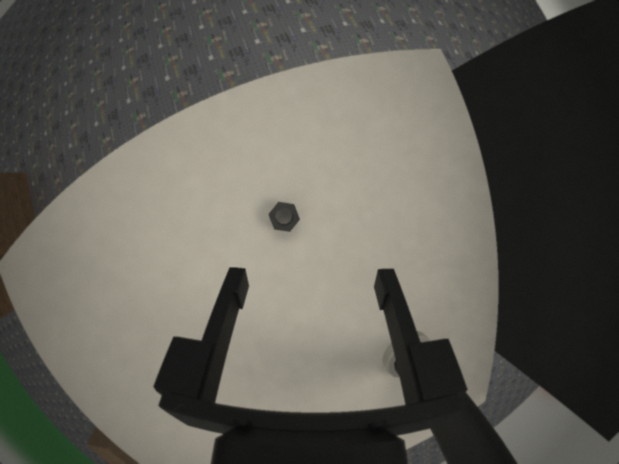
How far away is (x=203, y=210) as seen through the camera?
275 mm

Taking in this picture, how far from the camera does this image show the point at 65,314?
260 millimetres

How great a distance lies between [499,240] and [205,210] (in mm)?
691

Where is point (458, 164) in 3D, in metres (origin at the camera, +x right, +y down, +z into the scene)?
(0.231, -0.105, 0.312)

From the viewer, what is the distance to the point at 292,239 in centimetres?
29.6

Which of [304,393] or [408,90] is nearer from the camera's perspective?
[408,90]

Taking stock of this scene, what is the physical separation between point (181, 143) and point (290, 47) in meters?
1.17

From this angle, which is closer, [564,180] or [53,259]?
[53,259]

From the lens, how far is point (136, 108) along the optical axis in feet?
3.14

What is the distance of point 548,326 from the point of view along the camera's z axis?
0.36m

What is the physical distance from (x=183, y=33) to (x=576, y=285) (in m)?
1.92

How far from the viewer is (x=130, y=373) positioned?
29.5 cm

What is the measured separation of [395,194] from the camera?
1.002 feet

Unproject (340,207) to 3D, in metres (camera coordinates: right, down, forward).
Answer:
(0.039, -0.031, 0.298)

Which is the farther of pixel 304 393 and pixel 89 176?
pixel 304 393

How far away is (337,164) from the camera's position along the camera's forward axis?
289mm

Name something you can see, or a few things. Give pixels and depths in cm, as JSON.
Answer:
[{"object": "nut", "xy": [289, 225], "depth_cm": 27.6}]

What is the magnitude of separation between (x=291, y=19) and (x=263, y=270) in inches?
56.55
